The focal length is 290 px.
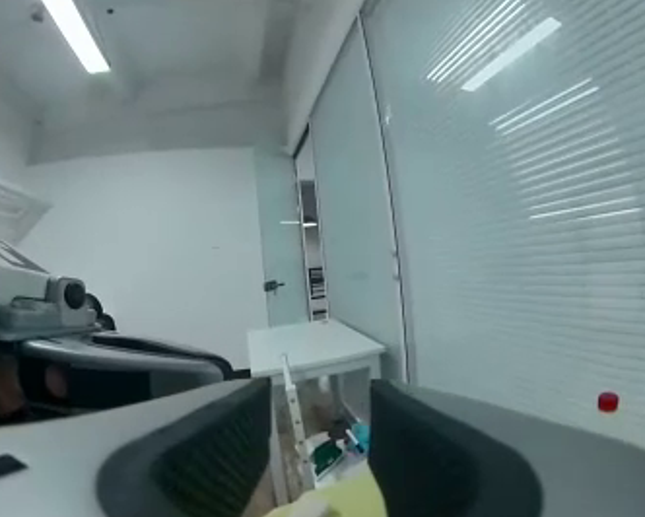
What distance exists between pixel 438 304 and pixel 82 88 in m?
3.949

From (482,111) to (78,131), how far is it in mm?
3770

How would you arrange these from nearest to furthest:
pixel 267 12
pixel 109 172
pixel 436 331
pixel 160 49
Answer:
pixel 436 331, pixel 267 12, pixel 160 49, pixel 109 172

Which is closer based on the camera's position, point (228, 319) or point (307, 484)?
point (307, 484)

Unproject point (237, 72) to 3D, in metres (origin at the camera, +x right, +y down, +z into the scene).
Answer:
(-0.997, -2.182, 2.989)

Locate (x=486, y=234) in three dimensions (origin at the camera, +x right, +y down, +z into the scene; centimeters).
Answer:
(46.1, -6.4, 76.0)

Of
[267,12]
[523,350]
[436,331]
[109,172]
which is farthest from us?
[109,172]

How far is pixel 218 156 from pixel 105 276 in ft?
5.782

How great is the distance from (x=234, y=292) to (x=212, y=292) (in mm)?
224

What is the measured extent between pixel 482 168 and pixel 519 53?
0.315 meters

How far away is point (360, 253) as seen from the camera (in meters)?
1.572

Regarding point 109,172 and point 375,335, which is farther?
point 109,172

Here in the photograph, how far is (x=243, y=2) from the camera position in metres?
1.990

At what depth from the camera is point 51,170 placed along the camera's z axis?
241.1cm

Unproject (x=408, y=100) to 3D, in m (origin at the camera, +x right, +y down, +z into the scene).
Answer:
(0.334, -0.602, 1.004)

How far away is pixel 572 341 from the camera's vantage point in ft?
1.734

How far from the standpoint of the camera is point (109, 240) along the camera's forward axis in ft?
8.617

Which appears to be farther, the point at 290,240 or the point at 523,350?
the point at 290,240

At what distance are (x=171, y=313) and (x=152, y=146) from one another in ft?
5.944

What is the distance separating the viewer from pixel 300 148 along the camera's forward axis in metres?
2.985

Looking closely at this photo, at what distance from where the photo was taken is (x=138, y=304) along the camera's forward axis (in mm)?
2714

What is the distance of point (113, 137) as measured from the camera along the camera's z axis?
103.41 inches

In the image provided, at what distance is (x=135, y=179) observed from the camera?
271.0cm
